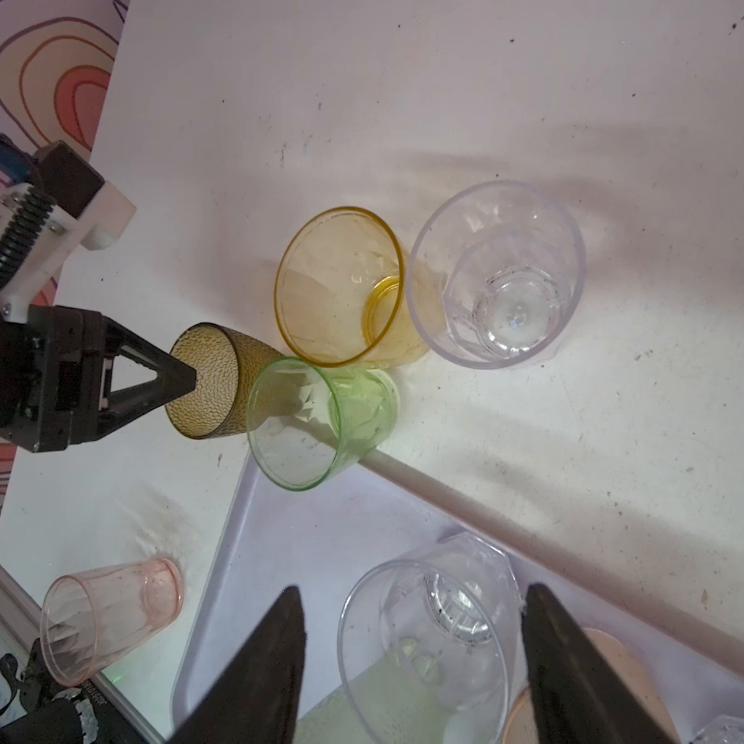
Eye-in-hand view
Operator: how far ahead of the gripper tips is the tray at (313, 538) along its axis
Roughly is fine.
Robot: 17 cm
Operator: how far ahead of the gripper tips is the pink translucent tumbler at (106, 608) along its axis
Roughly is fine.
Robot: 15 cm
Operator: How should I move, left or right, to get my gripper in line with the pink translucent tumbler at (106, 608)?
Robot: left
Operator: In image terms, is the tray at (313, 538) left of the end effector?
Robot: yes
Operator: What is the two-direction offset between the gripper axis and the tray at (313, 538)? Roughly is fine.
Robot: 8 cm left and 16 cm down
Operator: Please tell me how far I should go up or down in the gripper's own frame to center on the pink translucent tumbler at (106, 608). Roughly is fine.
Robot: 21 cm down
